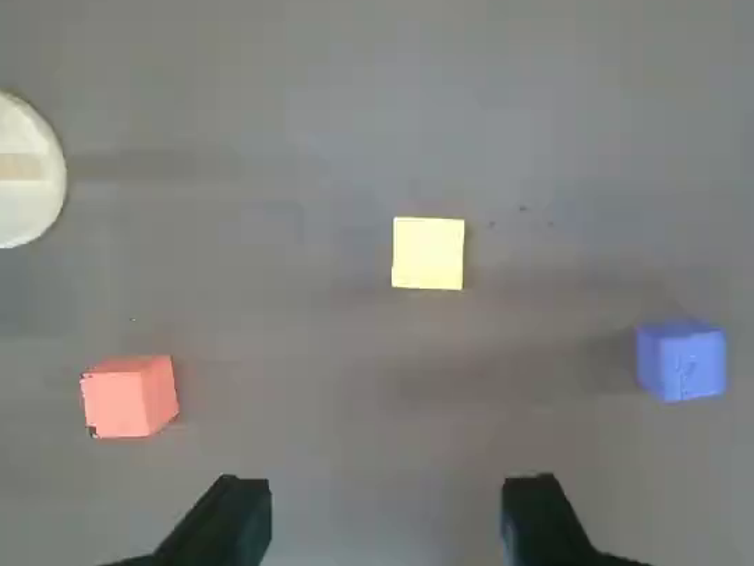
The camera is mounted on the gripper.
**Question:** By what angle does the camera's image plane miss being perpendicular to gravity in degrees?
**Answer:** 10

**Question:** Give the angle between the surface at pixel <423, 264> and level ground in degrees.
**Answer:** 2

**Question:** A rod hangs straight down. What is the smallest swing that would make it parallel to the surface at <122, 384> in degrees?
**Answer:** 81

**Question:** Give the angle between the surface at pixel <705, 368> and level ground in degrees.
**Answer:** 1

